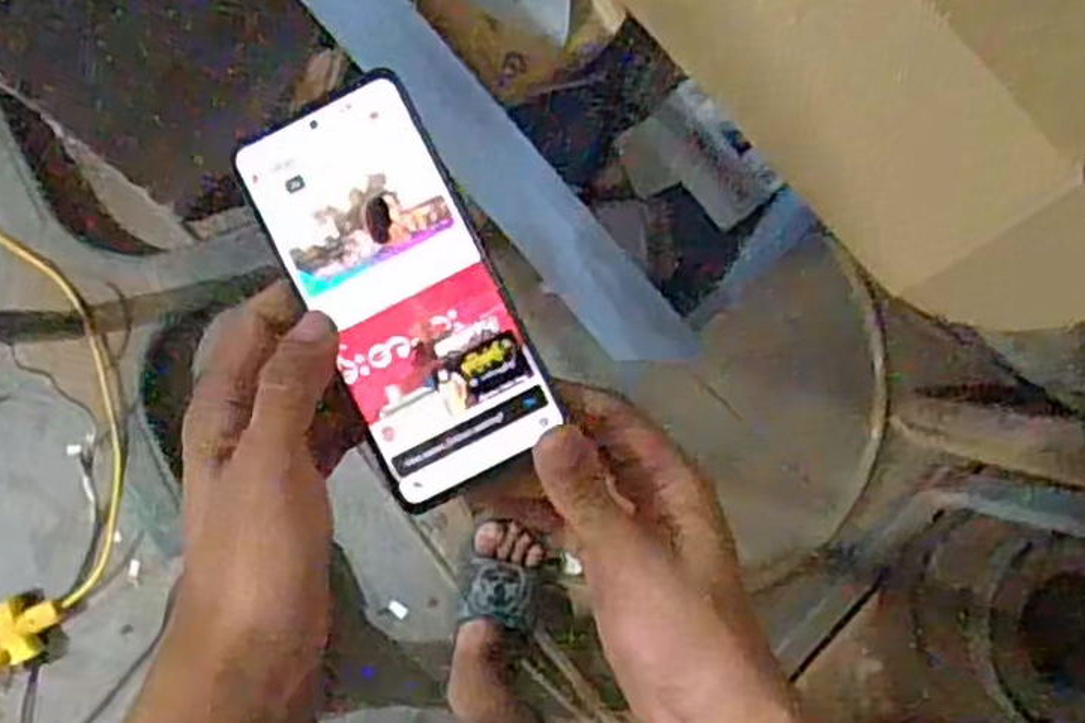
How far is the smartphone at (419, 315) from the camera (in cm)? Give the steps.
Opposite edges: (308, 107), (492, 471)
Actual size across the view ≈ 16.2 cm
Size in the image = √((492 - 308)² + (471 - 107)²) = 408 px
Focal length ≈ 1010 px
Distance = focal length · actual size / size in the image = 1010 · 16.2 / 408 = 40.1 cm
